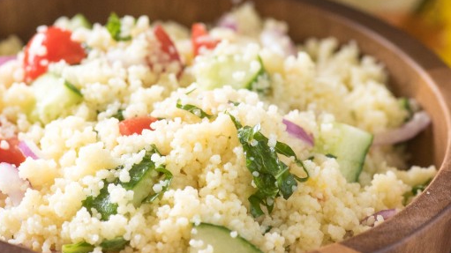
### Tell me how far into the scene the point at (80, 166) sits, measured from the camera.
Estimated at 550 millimetres.

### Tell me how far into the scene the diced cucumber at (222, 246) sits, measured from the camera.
Estimated at 523 millimetres.

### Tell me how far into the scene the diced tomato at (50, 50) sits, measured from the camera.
Estimated at 621 millimetres.

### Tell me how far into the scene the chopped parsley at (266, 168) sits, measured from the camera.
Estimated at 544 millimetres.

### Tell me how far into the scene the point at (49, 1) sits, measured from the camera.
Estimated at 683 millimetres.

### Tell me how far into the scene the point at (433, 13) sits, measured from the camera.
Estimated at 764 millimetres.

